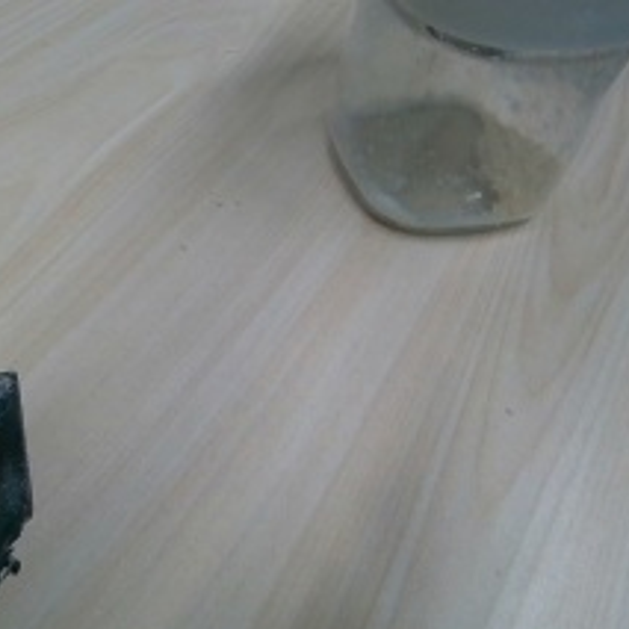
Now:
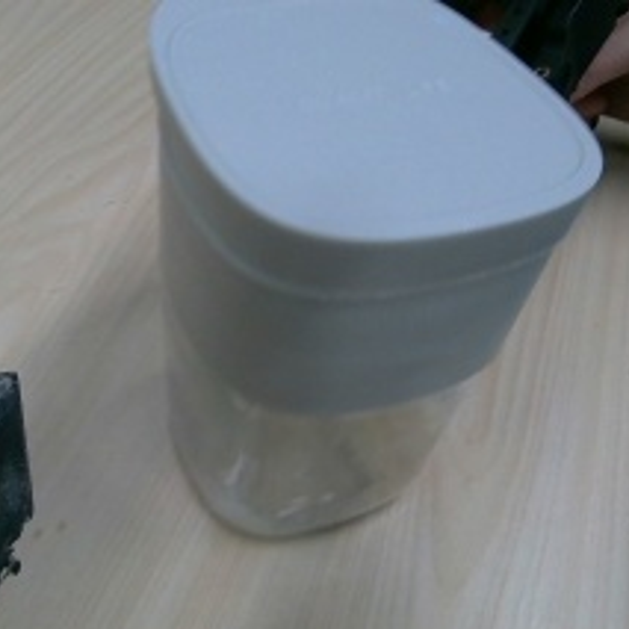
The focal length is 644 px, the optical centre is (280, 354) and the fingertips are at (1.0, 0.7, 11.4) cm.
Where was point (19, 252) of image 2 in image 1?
[198, 22]
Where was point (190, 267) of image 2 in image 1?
out of view
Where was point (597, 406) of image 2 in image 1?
out of view
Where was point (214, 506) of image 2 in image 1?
[367, 201]
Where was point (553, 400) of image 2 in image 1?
out of view
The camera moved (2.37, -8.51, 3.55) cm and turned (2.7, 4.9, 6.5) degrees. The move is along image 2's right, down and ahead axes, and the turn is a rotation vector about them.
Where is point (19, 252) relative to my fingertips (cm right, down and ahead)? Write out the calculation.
Match in image 1: (198, 22)
Lens distortion: small
With the camera's turn undone = (198, 22) rotated by (-2.7, -4.9, -6.5) degrees = (108, 69)
Disparity in y = 69 − 252 = -183 px
Pixels from centre = 69 − 354 = -285 px
Depth = (focal length × move down − pixels from centre × move ahead) ÷ disparity = (644 × (-8.51) − (-285) × 3.55) ÷ (-183) = (-5480.44 − (-1011.75)) ÷ (-183) = -4468.69 ÷ (-183) = 24.4 cm
Right of the camera = (x − centre x) × depth ÷ focal length = (19 − 280) × 24.4 ÷ 644 = -9.9 cm
Down from the camera = (y − centre y) × depth ÷ focal length = (252 − 354) × 24.4 ÷ 644 = -3.9 cm
Offset = (right, down, depth) − fingertips = (-9.9, -3.9, 24.4) − (1.0, 0.7, 11.4) = (-10.9, -4.6, 13.0) cm
Would the fingertips close on that exact spot? no
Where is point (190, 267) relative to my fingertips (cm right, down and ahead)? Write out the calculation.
Match in image 1: out of view, so can't triangulate
Depth ≈ 12.0 cm
Right of the camera = (x − centre x) × depth ÷ focal length = (190 − 280) × 12.0 ÷ 644 = -1.7 cm
Down from the camera = (y − centre y) × depth ÷ focal length = (267 − 354) × 12.0 ÷ 644 = -1.6 cm
Offset = (right, down, depth) − fingertips = (-1.7, -1.6, 12.0) − (1.0, 0.7, 11.4) = (-2.7, -2.3, 0.6) cm
Would the fingertips close on that exact spot? no
